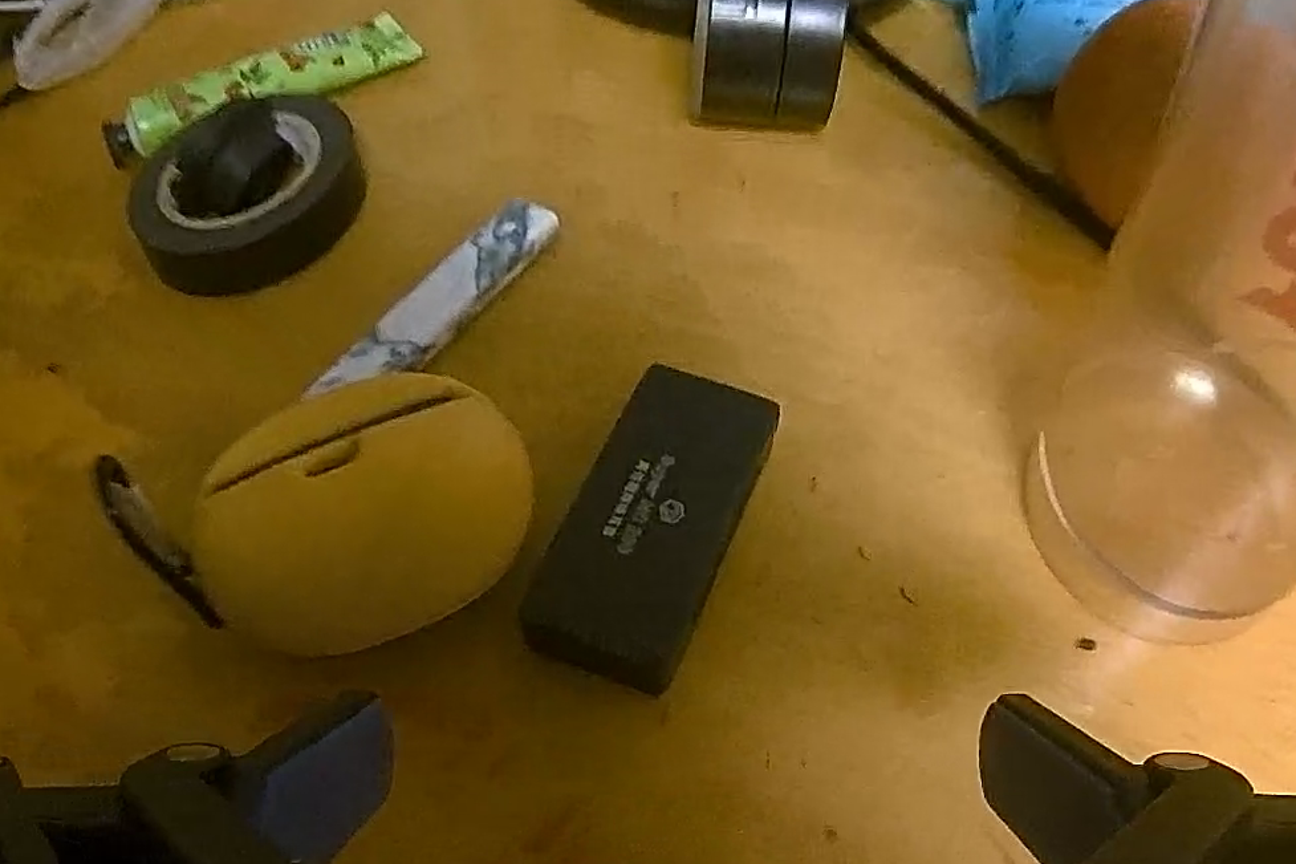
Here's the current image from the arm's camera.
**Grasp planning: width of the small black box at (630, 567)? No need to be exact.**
3 cm

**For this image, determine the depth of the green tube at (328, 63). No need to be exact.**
30 cm

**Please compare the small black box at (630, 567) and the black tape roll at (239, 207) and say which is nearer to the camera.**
The small black box

